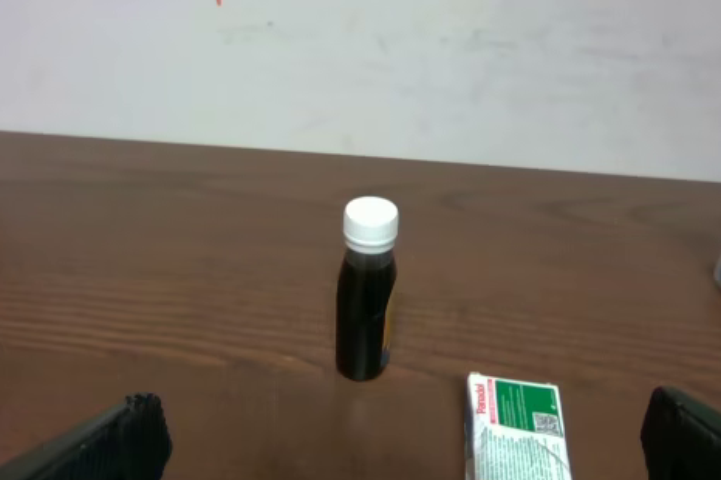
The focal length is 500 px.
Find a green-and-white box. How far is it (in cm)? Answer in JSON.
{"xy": [517, 442], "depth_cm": 24.8}
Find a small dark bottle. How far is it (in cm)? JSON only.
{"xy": [365, 293], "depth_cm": 28.3}
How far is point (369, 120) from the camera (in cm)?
59.9
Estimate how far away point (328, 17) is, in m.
0.539
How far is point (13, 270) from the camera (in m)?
0.394
